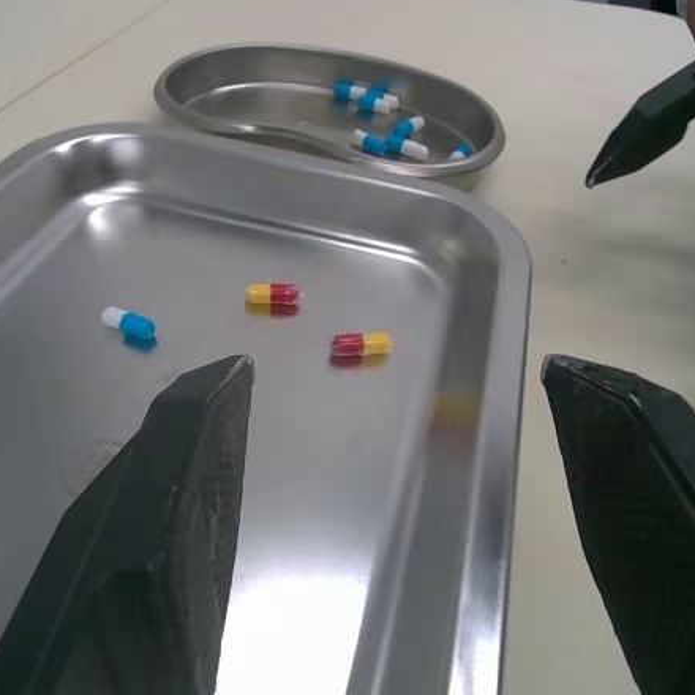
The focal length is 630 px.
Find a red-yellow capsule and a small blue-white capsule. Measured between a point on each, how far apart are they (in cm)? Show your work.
Red-yellow capsule: pixel (362, 343), depth ~ 21.7 cm
Small blue-white capsule: pixel (133, 324), depth ~ 21.4 cm
Offset across the image ~ 7.9 cm
Depth offset = 21.7 - 21.4 = 0.3 cm
Total distance = sqrt(offset across the image**2 + depth offset**2) = sqrt(7.9**2 + 0.3**2) = 7.9 cm
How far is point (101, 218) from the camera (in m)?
0.270
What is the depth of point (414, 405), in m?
0.207
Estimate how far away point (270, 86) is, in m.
0.369
